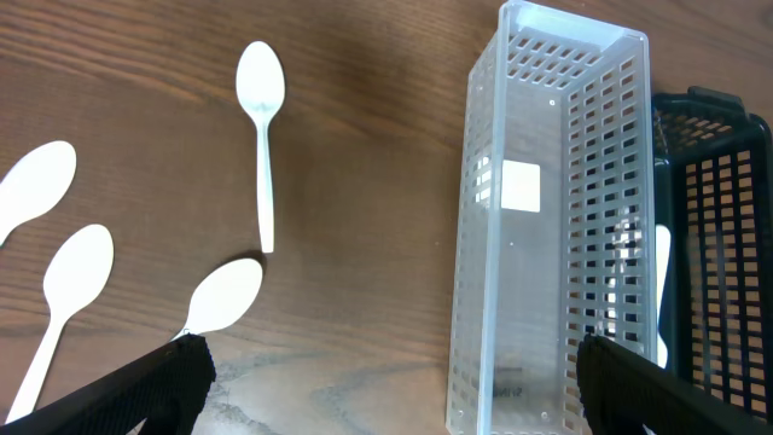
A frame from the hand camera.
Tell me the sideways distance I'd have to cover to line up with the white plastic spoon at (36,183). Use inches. The side offset from the fingertips to the white plastic spoon at (36,183) works out to 10.0 in to the left.
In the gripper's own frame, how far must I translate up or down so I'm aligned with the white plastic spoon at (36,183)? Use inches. The gripper's vertical error to the white plastic spoon at (36,183), expressed in its own frame, is 1.1 in down.
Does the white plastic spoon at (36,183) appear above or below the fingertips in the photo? The white plastic spoon at (36,183) appears above the fingertips in the photo.
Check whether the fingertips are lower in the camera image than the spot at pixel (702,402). No.
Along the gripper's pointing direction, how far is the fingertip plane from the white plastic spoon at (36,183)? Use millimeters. The approach-axis offset between the TCP and the white plastic spoon at (36,183) is 189 mm.
